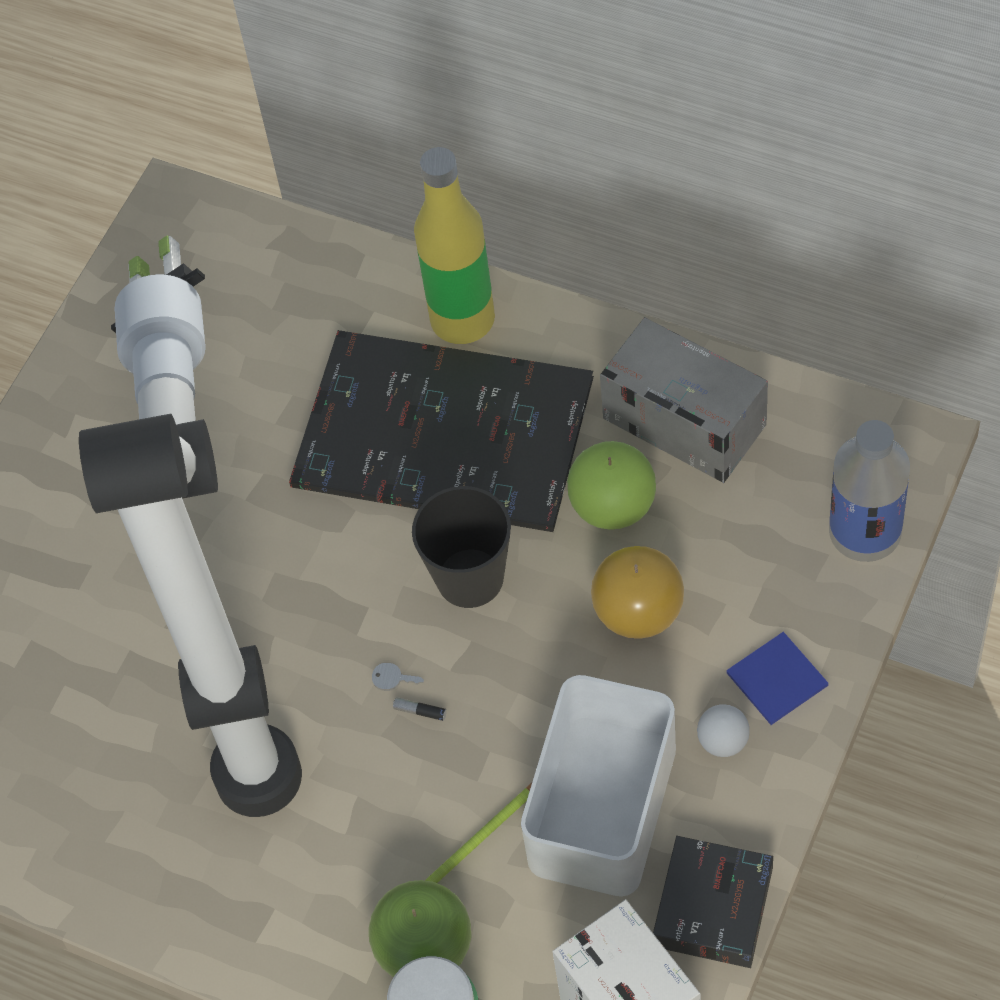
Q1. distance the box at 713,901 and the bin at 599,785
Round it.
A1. Around 15 cm

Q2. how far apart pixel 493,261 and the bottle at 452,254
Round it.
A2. Around 55 cm

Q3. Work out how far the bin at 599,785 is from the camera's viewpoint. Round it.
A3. Around 204 cm

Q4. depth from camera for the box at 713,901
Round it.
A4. Around 196 cm

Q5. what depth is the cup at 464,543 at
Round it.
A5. Around 215 cm

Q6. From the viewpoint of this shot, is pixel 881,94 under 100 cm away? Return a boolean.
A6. False

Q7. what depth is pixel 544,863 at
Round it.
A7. Around 198 cm

